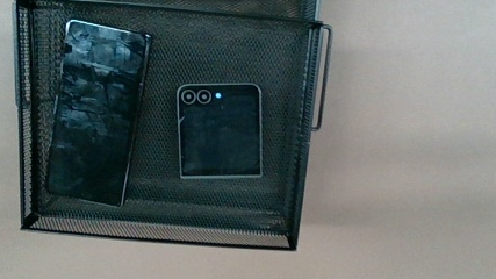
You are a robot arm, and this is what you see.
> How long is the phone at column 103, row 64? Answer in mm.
I'd guess 164 mm.
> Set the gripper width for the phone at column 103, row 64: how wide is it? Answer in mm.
It measures about 73 mm.
